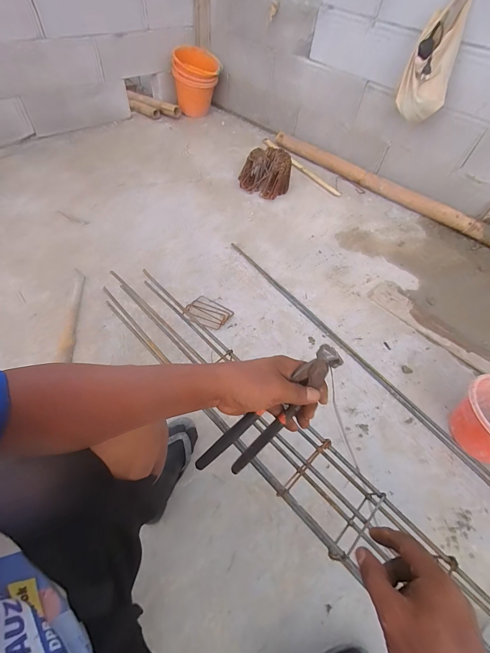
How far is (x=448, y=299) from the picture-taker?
1.29m

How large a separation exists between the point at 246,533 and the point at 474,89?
194.5 centimetres

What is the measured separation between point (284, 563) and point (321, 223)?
56.64 inches

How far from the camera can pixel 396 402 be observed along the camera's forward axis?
970 millimetres

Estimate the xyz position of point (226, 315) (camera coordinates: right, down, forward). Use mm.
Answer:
(-70, -44, 1133)

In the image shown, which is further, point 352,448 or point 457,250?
point 457,250

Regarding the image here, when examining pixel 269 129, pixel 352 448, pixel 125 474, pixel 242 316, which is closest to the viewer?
pixel 125 474

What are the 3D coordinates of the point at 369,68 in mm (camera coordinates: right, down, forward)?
(651, -1347, 1533)

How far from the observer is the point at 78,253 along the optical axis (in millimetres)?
1358

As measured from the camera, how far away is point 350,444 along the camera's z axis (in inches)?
34.43

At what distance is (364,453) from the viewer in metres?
0.86

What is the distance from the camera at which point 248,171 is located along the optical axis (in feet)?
5.47

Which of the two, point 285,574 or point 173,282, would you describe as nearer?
point 285,574

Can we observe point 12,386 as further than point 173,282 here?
No

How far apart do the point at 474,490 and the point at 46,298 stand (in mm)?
1584

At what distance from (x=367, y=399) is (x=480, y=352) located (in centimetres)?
54.0

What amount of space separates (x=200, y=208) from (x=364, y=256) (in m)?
0.90

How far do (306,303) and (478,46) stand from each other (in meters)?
1.25

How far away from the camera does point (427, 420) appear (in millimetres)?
938

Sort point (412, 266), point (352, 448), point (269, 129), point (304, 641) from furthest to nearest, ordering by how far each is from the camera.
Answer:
point (269, 129) → point (412, 266) → point (352, 448) → point (304, 641)

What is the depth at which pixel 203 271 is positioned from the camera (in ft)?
4.18

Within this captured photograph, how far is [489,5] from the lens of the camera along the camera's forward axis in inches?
43.19

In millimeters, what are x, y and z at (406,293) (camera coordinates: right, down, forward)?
(708, -143, 1290)
